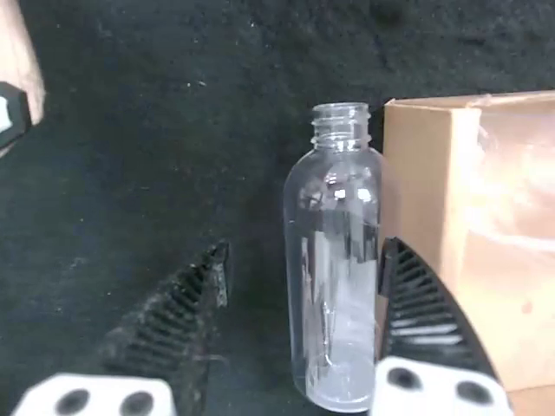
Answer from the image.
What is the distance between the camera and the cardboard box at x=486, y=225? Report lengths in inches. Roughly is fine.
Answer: Around 7 inches.
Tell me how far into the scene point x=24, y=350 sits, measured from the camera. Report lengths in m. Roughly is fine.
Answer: Around 0.17 meters.
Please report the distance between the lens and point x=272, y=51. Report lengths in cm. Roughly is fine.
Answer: Around 15 centimeters.
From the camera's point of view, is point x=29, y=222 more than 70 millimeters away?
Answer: Yes.
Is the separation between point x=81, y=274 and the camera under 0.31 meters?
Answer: Yes.
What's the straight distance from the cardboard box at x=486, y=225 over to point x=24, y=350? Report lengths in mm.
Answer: Around 211 millimeters.
